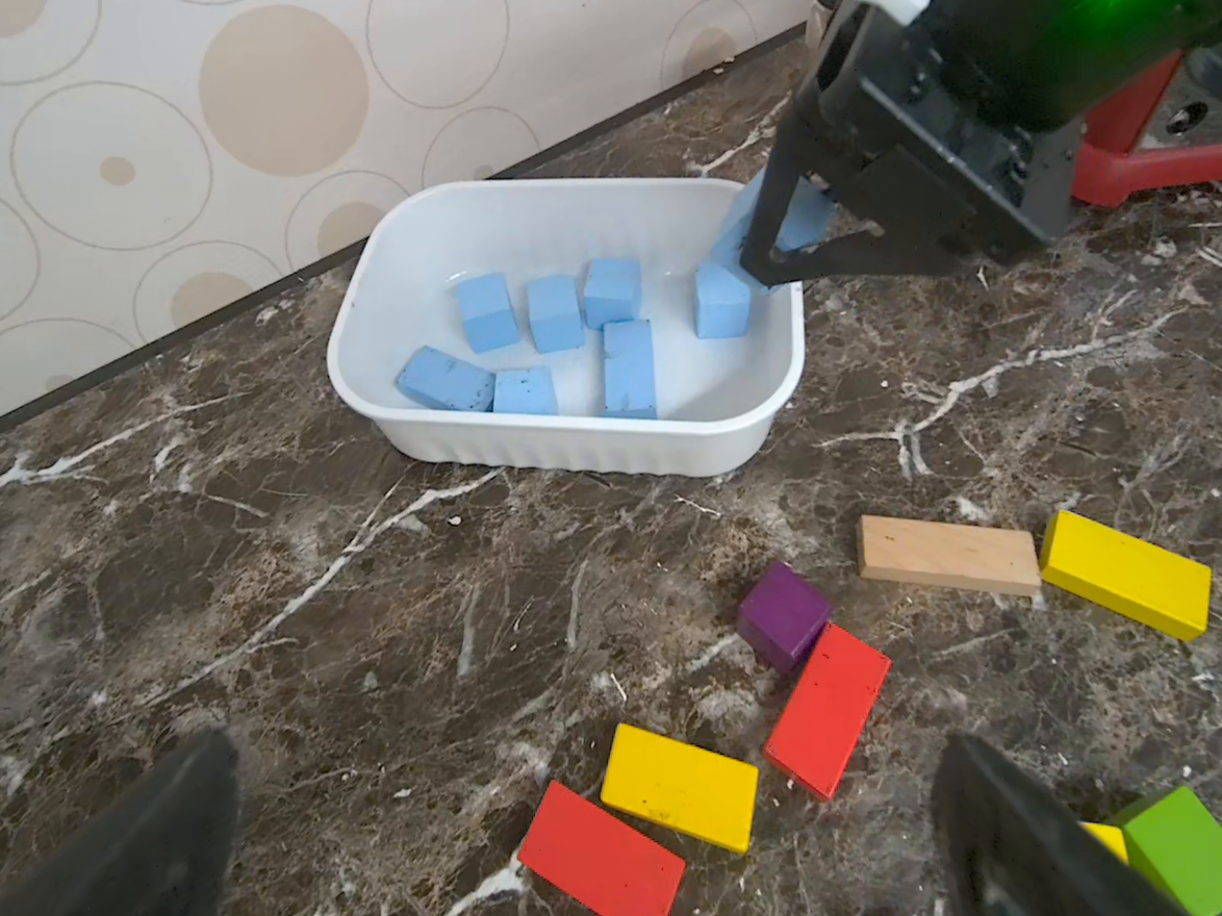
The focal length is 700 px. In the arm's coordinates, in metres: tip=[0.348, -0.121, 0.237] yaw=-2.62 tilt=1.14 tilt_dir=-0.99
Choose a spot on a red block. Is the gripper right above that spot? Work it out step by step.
Red block: at (596, 858)
Going straight down, the gripper lands at: (660, 886)
Gap right in the image ~ -0.024 m
Gap up in the image ~ 0.009 m
Image right, in the arm's axes = (cos(yaw), sin(yaw)) = (cos(-2.62), sin(-2.62)) = (-0.867, -0.498)
Image up, in the arm's axes = (-sin(yaw), cos(yaw)) = (0.498, -0.867)
Move = gap right * image right + gap up * image up = -0.024 * (-0.867, -0.498) + 0.009 * (0.498, -0.867) = (0.025, 0.004) m
Goal = tip + move = (0.348, -0.121) + (0.025, 0.004) = (0.373, -0.117) m
Distance to move = sqrt(0.025**2 + 0.004**2) = 0.025 m
Lined up (within 0.02 m)? 0.025 >= 0.02, so no
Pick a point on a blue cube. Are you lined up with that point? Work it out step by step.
Blue cube: at (555, 294)
Going straight down, the gripper lands at: (660, 886)
Gap right in the image ~ -0.044 m
Gap up in the image ~ 0.273 m
Image right, in the arm's axes = (cos(yaw), sin(yaw)) = (cos(-2.62), sin(-2.62)) = (-0.867, -0.498)
Image up, in the arm's axes = (-sin(yaw), cos(yaw)) = (0.498, -0.867)
Move = gap right * image right + gap up * image up = -0.044 * (-0.867, -0.498) + 0.273 * (0.498, -0.867) = (0.174, -0.215) m
Goal = tip + move = (0.348, -0.121) + (0.174, -0.215) = (0.522, -0.336) m
Distance to move = sqrt(0.174**2 + (-0.215)**2) = 0.277 m
Lined up (within 0.02 m)? 0.277 >= 0.02, so no
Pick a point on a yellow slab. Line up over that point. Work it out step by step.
Yellow slab: at (672, 784)
Going straight down, the gripper lands at: (660, 886)
Gap right in the image ~ 0.007 m
Gap up in the image ~ 0.032 m
Image right, in the arm's axes = (cos(yaw), sin(yaw)) = (cos(-2.62), sin(-2.62)) = (-0.867, -0.498)
Image up, in the arm's axes = (-sin(yaw), cos(yaw)) = (0.498, -0.867)
Move = gap right * image right + gap up * image up = 0.007 * (-0.867, -0.498) + 0.032 * (0.498, -0.867) = (0.010, -0.031) m
Goal = tip + move = (0.348, -0.121) + (0.010, -0.031) = (0.358, -0.152) m
Distance to move = sqrt(0.010**2 + (-0.031)**2) = 0.033 m
Lined up before moving (within 0.02 m)? 0.033 >= 0.02, so no
